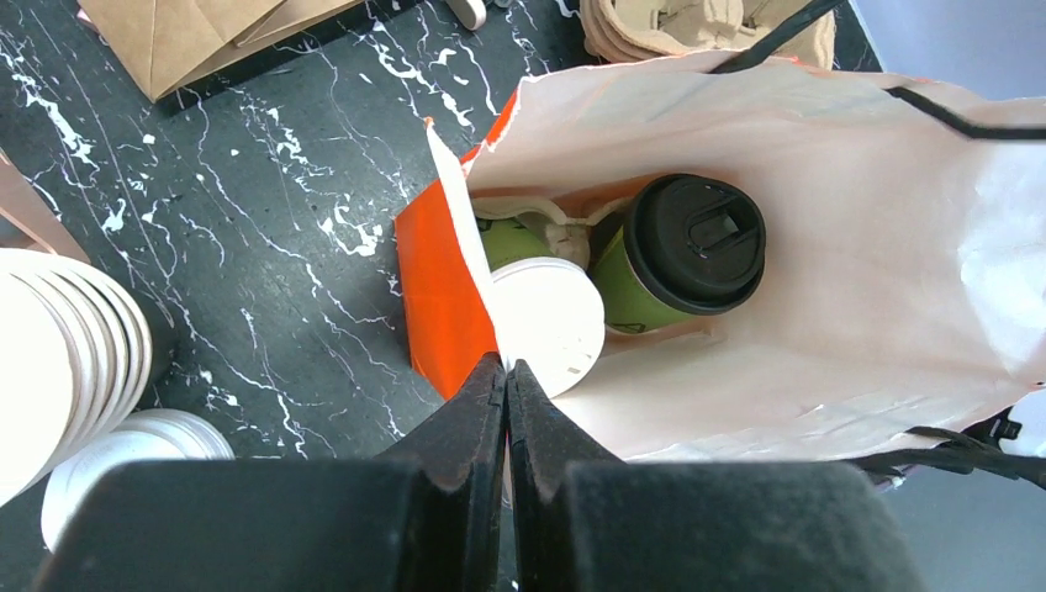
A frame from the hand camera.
gripper aperture needed for the black lid located at (x=695, y=228)?
2.7 in
What's the depth of the black lid located at (x=695, y=228) in this frame?
10.4 in
Checking: how far is the white lid located at (x=140, y=444) from my camera right now?
11.7 in
